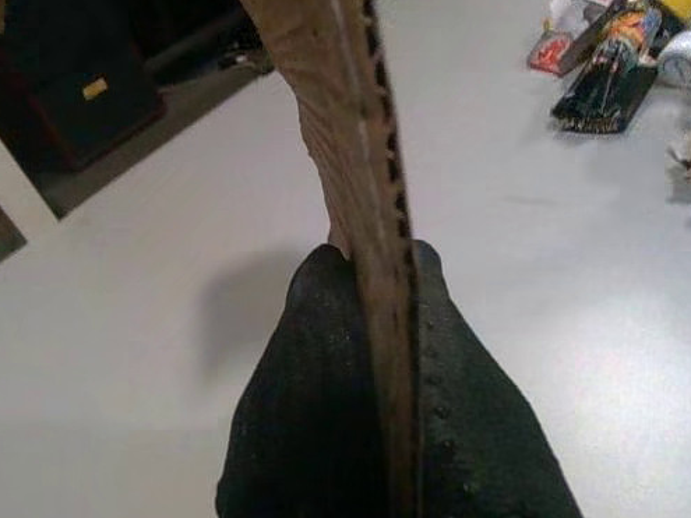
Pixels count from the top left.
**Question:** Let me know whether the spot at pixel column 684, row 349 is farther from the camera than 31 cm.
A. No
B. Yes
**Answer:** A. No

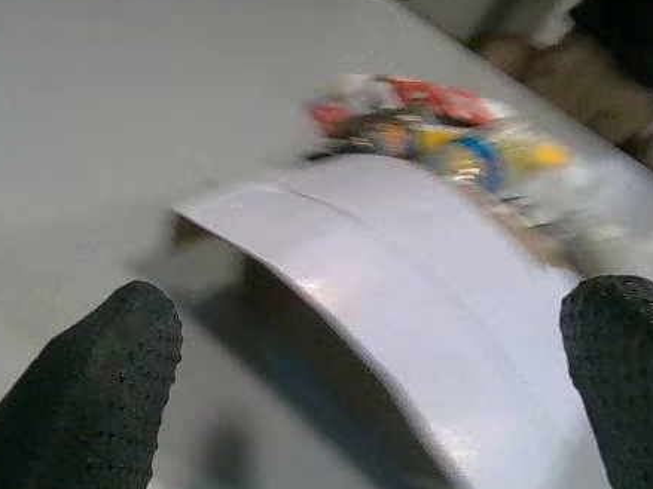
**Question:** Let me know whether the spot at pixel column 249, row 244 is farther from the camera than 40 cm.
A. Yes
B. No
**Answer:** B. No

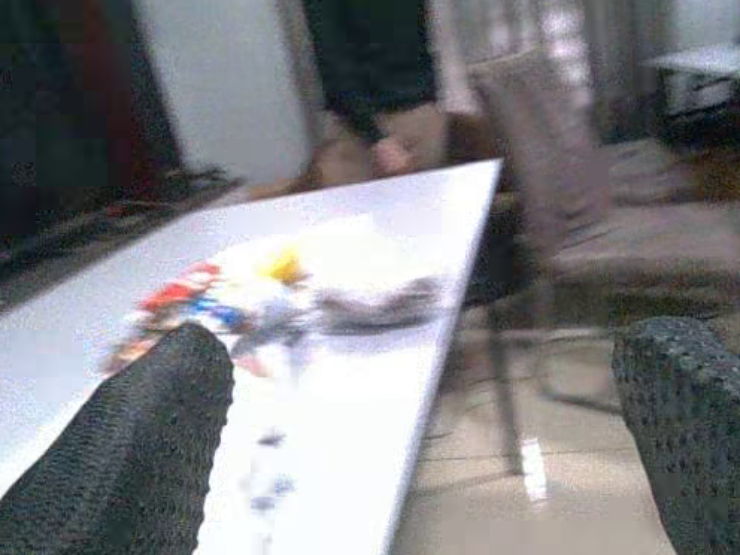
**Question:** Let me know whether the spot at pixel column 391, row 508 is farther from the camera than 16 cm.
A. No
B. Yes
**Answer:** B. Yes

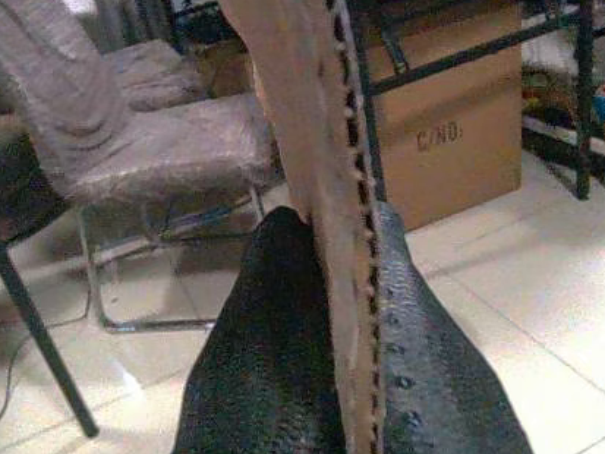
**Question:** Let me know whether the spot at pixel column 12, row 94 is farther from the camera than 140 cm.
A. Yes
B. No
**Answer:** B. No

